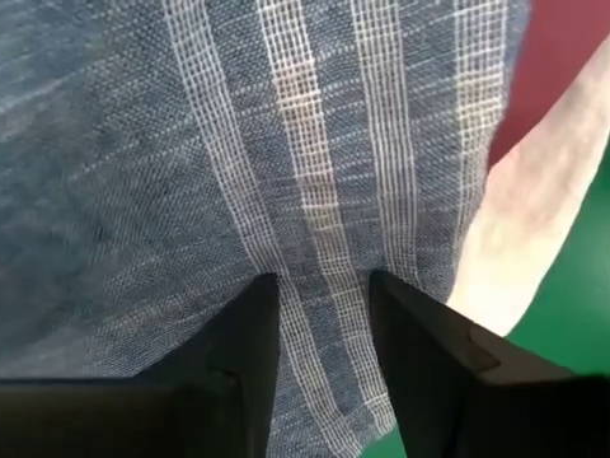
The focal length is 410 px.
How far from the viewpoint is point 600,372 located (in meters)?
0.263

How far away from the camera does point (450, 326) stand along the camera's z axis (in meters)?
0.077

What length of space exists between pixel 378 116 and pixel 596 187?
0.658 ft

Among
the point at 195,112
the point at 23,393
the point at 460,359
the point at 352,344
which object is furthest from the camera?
the point at 352,344

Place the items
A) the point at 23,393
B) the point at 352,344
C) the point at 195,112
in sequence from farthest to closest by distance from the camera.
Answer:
the point at 352,344, the point at 195,112, the point at 23,393

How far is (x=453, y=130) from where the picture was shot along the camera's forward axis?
9.3 cm

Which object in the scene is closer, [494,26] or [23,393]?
[23,393]

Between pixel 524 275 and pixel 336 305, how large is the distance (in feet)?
0.285

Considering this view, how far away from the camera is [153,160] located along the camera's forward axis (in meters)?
0.091

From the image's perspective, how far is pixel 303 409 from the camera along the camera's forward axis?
0.419ft

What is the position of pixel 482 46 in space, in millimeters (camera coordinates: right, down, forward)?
(36, -37, 86)

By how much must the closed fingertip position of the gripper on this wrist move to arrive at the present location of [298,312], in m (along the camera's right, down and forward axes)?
(-0.007, 0.004, 0.004)

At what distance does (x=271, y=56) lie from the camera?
8.3 cm

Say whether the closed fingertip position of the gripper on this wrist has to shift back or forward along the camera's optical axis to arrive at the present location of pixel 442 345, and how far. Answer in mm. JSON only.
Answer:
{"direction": "back", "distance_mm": 39}

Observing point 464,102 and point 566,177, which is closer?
point 464,102

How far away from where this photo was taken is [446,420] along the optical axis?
6.9 cm

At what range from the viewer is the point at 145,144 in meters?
0.090

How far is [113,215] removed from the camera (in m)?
0.098

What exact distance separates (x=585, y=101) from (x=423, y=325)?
0.103 meters

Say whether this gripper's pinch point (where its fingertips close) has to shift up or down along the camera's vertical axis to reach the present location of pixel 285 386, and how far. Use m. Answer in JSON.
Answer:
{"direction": "down", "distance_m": 0.028}

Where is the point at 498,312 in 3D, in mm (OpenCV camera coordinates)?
(75, 32, 163)

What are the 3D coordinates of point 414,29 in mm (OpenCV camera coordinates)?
(22, -40, 84)

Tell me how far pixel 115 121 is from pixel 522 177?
13.1 centimetres

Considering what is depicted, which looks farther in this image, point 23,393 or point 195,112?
point 195,112

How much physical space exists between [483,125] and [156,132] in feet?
0.236

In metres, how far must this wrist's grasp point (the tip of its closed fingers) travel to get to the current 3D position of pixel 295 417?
0.045
